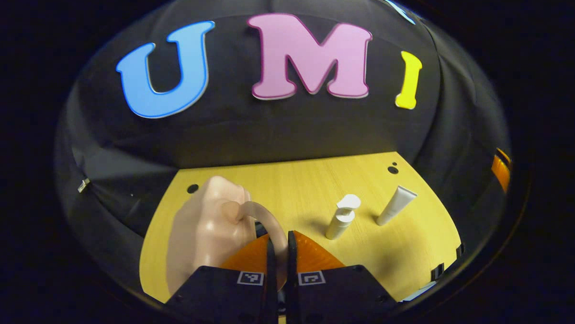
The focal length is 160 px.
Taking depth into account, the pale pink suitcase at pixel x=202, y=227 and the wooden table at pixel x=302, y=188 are 42.4 cm apart.
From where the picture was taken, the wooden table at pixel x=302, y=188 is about 51.9 cm away.
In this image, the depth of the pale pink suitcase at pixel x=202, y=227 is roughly 11.7 cm.
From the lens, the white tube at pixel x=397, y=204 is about 30.3 cm away.
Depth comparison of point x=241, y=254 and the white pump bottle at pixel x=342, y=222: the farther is the white pump bottle at pixel x=342, y=222.
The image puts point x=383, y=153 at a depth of 66.6 cm.
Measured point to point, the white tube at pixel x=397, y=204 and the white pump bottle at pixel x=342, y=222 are 16.6 cm apart.
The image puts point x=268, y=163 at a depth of 62.7 cm.
